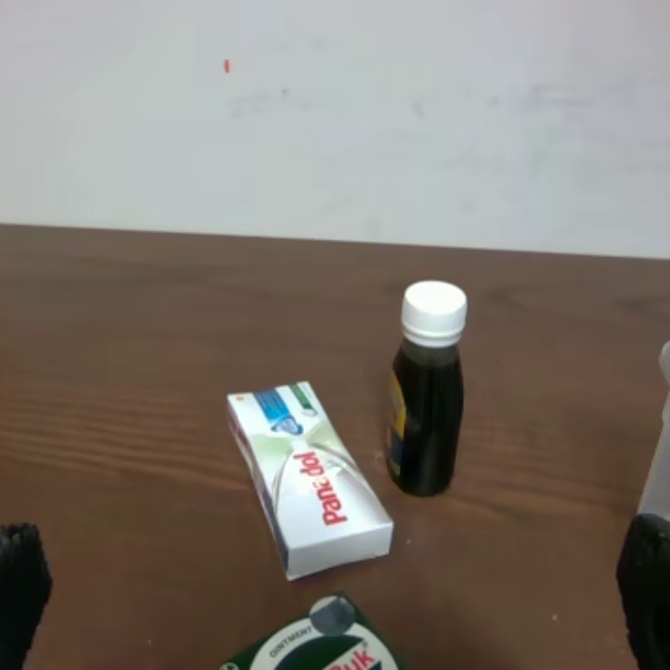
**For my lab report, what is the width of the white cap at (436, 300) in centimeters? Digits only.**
2.8

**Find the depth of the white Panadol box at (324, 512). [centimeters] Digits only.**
27.6

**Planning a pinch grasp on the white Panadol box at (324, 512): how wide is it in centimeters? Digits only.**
4.9

